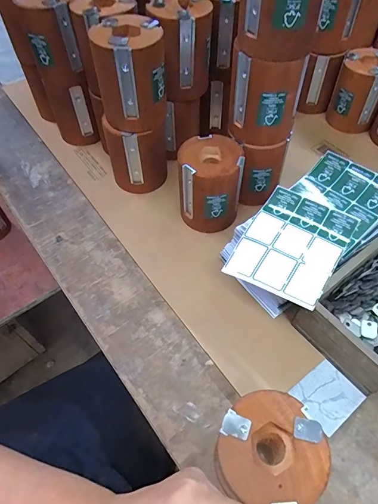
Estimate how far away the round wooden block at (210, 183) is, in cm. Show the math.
Edges: (212, 134), (212, 233)
Physical size ≈ 12.7 cm
Apparent size = 233 - 134 = 99 px
Focal length ≈ 350 px
Depth = focal length × physical size / apparent size = 350 × 12.7 / 99 = 44.9 cm
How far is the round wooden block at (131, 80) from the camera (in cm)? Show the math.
Edges: (122, 14), (144, 132)
Physical size ≈ 14.1 cm
Apparent size = √((144 - 122)² + (132 - 14)²) = 120 px
Depth = focal length × physical size / apparent size = 350 × 14.1 / 120 = 41.1 cm
